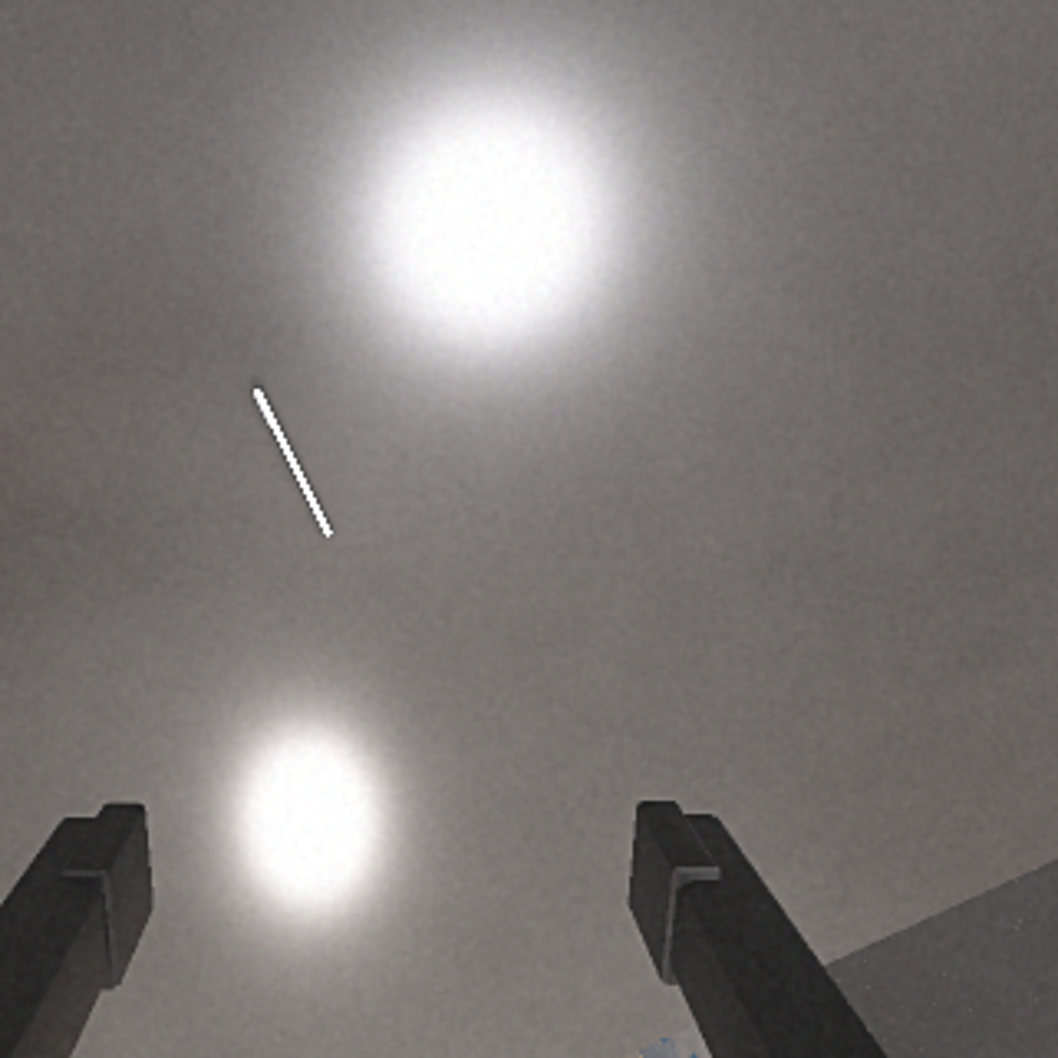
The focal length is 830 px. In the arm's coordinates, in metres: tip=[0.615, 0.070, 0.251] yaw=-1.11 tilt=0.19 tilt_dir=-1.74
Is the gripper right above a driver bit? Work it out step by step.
Driver bit: pixel (291, 456)
Spot straight below the gripper: (298, 452)
Offset right in the image ≈ -0.002 m
Offset up in the image ≈ 0.000 m
Image right, in the arm's axes = (cos(yaw), sin(yaw)) = (cos(-1.11), sin(-1.11)) = (0.445, -0.896)
Image up, in the arm's axes = (-sin(yaw), cos(yaw)) = (0.896, 0.445)
Move = offset right * image right + offset up * image up = -0.002 * (0.445, -0.896) + 0.000 * (0.896, 0.445) = (-0.001, 0.002) m
New position = tip + move = (0.615, 0.070) + (-0.001, 0.002) = (0.614, 0.072) m
Distance to move = sqrt((-0.001)^2 + 0.002^2) = 0.002 m
Lined up (within 0.02 m)? 0.002 < 0.02, so yes
